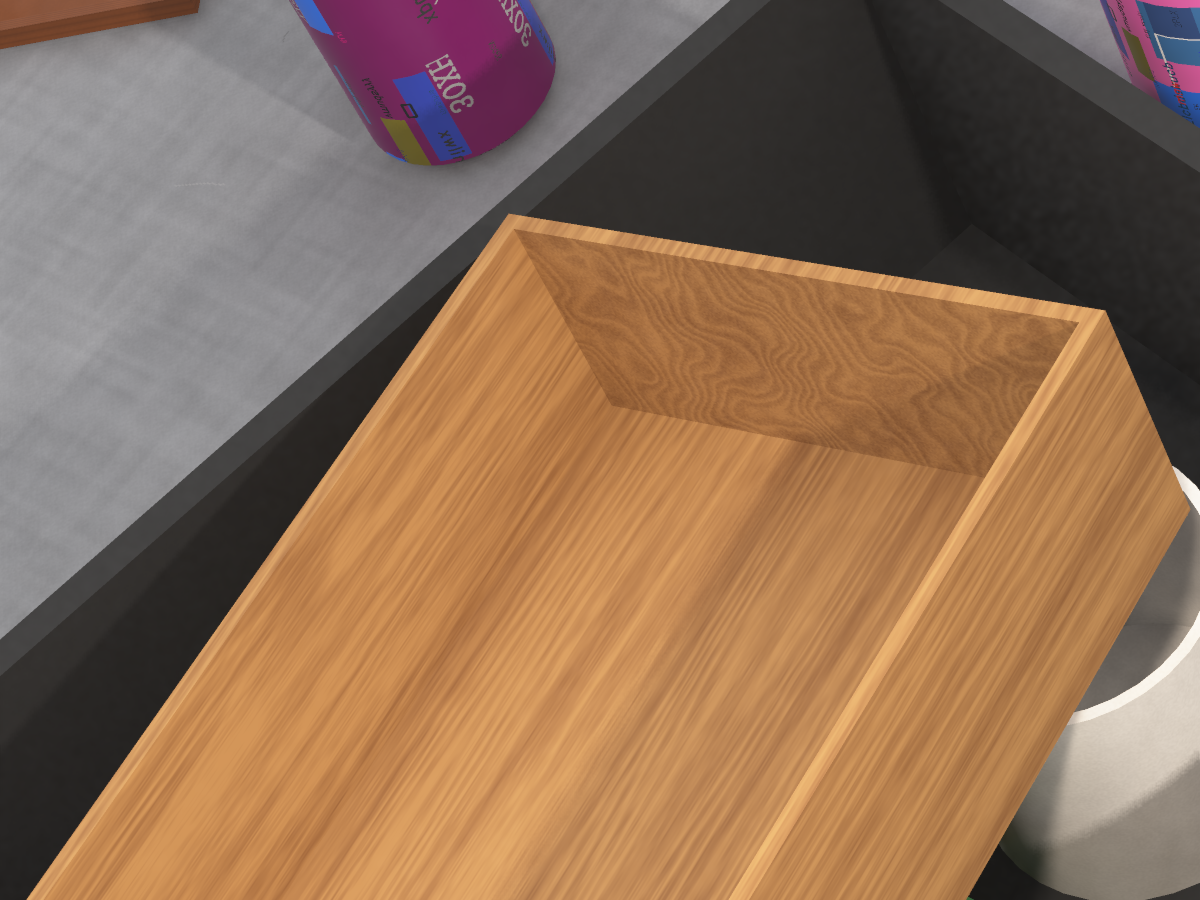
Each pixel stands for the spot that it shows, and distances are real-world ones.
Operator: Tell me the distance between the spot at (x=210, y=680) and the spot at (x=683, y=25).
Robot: The spot at (x=210, y=680) and the spot at (x=683, y=25) sit about 350 mm from each other.
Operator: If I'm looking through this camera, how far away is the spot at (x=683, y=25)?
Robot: Measured from the camera, the spot at (x=683, y=25) is 1239 mm away.
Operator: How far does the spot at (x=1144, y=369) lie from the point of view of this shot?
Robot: The camera is separated from the spot at (x=1144, y=369) by 1102 mm.
